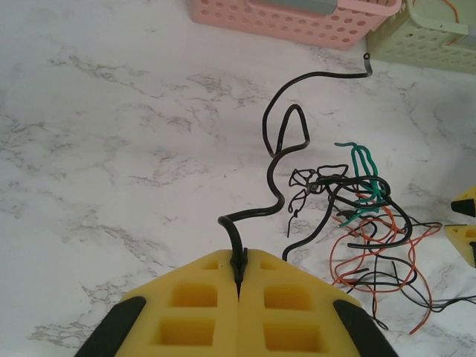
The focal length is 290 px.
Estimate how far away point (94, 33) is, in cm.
30.8
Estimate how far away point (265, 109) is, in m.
0.324
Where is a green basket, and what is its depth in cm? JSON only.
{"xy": [424, 36], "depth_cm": 30.3}
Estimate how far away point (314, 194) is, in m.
0.315
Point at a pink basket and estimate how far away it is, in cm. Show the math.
Position in the image: (339, 30)
Edge pixels: (210, 24), (379, 24)
Apparent span = 379 - 210 = 169 px
Actual span ≈ 18.0 cm
Depth = focal length · actual span / apparent span = 290 · 18.0 / 169 = 30.9 cm
